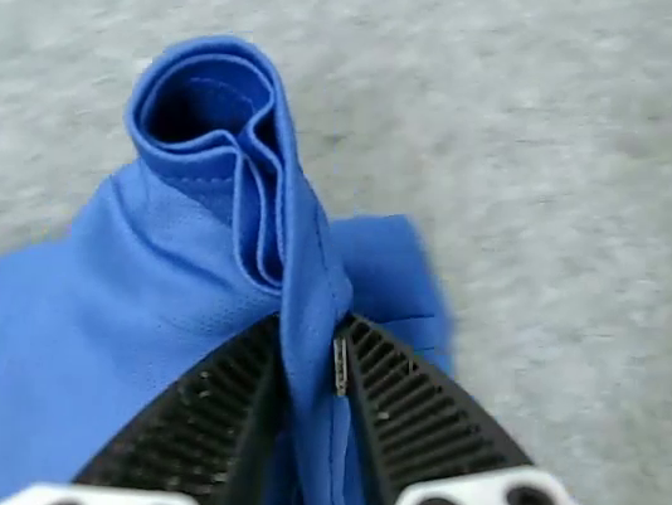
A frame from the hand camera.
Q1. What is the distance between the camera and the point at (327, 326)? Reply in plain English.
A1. About 12.9 centimetres.

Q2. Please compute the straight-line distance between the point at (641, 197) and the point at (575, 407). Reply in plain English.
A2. Approximately 11.8 centimetres.

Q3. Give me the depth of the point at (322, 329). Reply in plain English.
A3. The camera is 12.8 centimetres from the point at (322, 329).

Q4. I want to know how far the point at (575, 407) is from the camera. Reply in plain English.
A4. Depth: 24.8 centimetres.

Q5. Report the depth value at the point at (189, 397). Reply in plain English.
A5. Close to 9.8 centimetres.

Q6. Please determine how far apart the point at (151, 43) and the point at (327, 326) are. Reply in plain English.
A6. Around 19.0 centimetres, point to point.

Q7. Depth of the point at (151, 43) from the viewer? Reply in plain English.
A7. Looks like 25.9 centimetres.

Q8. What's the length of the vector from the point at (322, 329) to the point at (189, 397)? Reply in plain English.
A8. Around 3.8 centimetres.

